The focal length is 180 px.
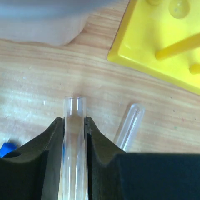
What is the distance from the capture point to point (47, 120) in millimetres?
159

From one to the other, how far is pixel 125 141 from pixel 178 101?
6.1 cm

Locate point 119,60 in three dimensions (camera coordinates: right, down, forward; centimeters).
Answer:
(1.6, -3.4, 15.4)

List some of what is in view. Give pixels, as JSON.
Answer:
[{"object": "clear uncapped tube", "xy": [74, 106]}]

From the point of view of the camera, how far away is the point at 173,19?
0.502 feet

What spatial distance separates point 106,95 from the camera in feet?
0.540

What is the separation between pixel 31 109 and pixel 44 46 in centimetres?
5.7

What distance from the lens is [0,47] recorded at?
149 millimetres

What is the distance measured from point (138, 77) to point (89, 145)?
0.325 ft

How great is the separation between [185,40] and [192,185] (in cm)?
10.3

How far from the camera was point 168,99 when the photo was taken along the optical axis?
17.3cm

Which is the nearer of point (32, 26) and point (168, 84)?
point (32, 26)

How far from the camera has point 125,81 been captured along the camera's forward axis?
16.6 centimetres

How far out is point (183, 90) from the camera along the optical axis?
17.3 centimetres

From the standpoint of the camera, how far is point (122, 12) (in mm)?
161

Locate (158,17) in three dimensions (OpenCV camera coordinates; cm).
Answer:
(4.7, -6.8, 15.1)
